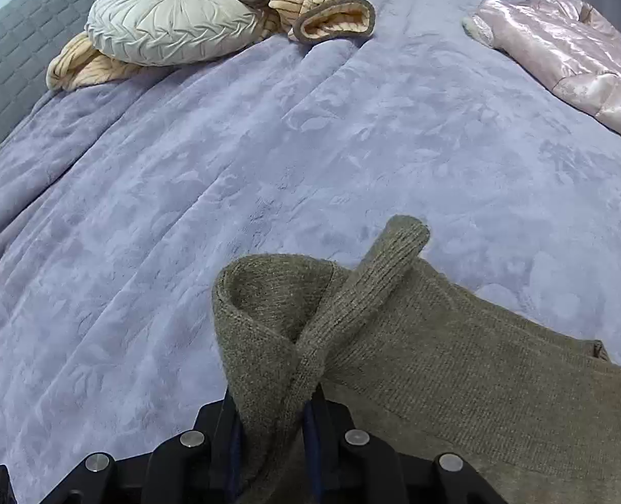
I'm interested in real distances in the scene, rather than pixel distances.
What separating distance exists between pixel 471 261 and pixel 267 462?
0.593 ft

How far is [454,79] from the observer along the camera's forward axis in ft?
1.001

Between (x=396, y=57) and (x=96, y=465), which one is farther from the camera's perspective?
(x=396, y=57)

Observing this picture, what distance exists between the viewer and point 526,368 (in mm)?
150

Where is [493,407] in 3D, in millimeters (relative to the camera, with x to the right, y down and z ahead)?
(108, 82, 139)

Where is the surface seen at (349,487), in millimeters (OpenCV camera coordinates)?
(11, 56, 60)

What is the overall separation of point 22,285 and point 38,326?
0.097m

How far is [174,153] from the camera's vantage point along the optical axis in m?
0.339

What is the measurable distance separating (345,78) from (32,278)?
0.469 metres

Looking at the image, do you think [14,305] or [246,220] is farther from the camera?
[14,305]

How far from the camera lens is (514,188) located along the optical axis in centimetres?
21.9

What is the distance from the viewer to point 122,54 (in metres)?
0.401

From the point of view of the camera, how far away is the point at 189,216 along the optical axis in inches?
9.86

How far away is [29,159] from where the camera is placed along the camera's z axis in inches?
16.10

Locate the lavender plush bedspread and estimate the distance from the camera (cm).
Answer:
(228,181), 26.3 cm

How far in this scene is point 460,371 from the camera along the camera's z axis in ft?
0.480

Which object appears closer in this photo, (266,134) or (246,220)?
(246,220)

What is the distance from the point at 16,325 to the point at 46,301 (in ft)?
0.246
